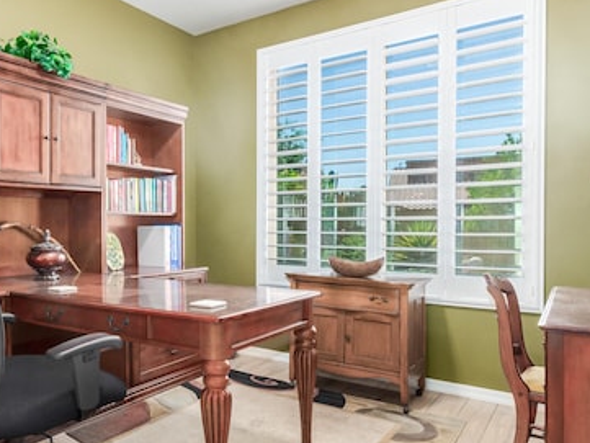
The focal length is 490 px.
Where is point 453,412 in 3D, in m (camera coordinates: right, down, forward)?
(0.96, 1.20, 3.28)

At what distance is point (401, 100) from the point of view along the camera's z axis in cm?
380

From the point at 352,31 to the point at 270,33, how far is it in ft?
2.55

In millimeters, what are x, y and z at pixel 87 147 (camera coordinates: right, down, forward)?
(-1366, -485, 3051)

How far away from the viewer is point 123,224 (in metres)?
3.81

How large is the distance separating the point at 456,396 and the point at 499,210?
1.30 m

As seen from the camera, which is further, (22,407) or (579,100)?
(579,100)

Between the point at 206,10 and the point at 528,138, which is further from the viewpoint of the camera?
the point at 206,10

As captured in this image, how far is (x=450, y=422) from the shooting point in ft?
10.2

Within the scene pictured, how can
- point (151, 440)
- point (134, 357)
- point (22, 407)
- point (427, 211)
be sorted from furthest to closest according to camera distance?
point (427, 211) → point (134, 357) → point (151, 440) → point (22, 407)

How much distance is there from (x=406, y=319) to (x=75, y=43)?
120 inches

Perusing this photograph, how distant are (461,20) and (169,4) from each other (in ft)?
7.45

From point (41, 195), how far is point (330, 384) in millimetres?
2476

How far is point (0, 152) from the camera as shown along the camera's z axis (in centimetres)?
249

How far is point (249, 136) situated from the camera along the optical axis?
446cm

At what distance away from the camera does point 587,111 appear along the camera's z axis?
332cm

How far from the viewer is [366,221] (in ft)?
12.9

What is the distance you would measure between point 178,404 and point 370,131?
241cm

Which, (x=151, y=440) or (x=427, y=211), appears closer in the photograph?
(x=151, y=440)

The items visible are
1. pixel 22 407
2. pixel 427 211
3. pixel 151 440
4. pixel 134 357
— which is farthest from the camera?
pixel 427 211

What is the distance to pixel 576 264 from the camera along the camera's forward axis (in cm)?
335

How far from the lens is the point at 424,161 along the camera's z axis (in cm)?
373

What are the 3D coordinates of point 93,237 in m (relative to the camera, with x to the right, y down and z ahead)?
(-1.37, 0.11, 3.16)
